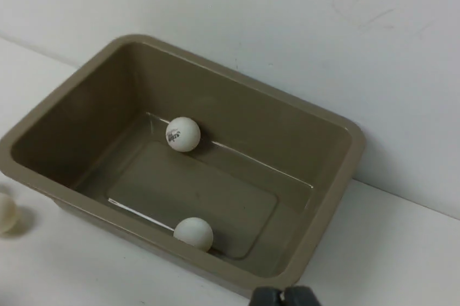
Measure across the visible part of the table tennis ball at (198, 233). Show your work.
Real span ≈ 3.7 cm
Opposite edges: (178, 224), (213, 240)
Span in pixels = sqrt((213 - 178)^2 + (240 - 224)^2) = 38 px
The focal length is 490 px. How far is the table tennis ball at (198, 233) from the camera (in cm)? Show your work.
Depth = focal length * real span / span in pixels = 490 * 3.7 / 38 = 47.7 cm
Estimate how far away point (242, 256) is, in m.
0.522
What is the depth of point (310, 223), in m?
0.447
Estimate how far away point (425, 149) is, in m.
0.535
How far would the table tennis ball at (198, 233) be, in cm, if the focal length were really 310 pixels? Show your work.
Depth = focal length * real span / span in pixels = 310 * 3.7 / 38 = 30.2 cm
